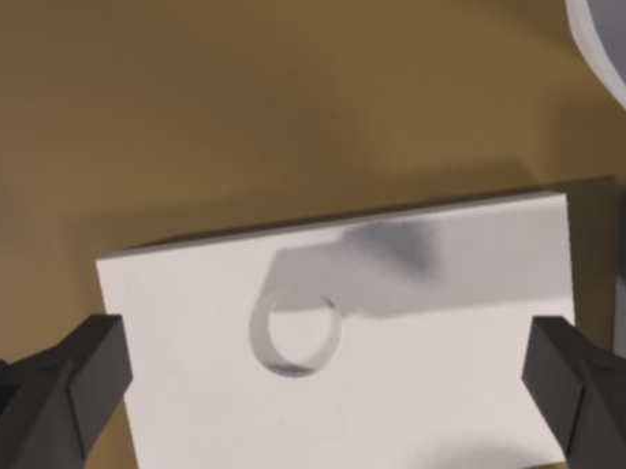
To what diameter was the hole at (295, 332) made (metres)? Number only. 0.031
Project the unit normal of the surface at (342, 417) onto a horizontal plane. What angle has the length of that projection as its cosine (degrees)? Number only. 90
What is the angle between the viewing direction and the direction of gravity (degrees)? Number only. 9
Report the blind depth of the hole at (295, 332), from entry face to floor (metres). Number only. 0.004
